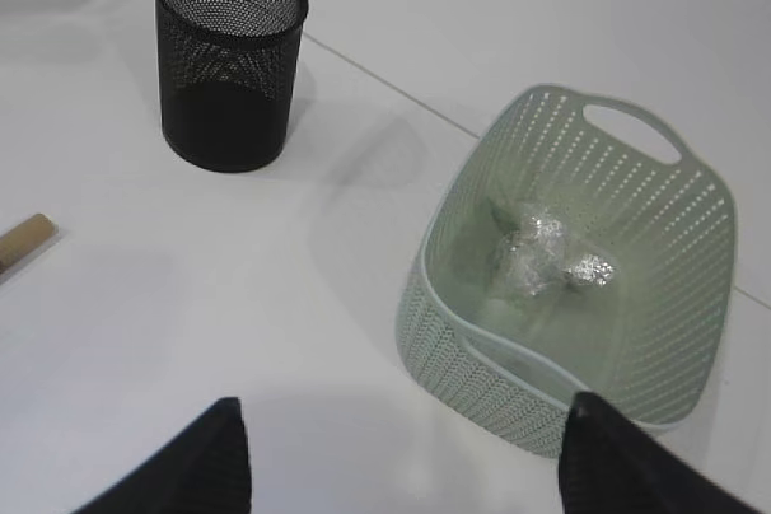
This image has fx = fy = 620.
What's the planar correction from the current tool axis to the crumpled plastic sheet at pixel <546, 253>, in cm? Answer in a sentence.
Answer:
It's 9.2 cm right and 6.9 cm down.
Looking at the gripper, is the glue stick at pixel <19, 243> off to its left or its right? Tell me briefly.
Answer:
My answer: left.
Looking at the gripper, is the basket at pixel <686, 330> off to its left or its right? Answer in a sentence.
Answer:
That's right.
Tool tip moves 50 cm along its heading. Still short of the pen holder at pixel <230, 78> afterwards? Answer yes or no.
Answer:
no
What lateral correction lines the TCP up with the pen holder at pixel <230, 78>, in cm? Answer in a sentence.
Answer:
I'd say 8.9 cm left.
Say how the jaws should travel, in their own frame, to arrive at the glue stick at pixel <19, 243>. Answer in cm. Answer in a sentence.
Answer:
You'd move 19.5 cm left, 4.4 cm down and 21.0 cm forward.
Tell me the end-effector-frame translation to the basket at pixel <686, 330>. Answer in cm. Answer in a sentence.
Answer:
Using the gripper's own axes, the move from the fingertips to the basket at pixel <686, 330> is 16.1 cm right, 9.7 cm down and 20.4 cm forward.
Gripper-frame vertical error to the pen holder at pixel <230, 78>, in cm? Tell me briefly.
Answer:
Roughly 3.2 cm up.
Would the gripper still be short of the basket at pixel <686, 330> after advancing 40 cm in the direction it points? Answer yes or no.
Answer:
no
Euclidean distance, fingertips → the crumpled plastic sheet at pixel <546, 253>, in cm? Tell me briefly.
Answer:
27.7 cm.
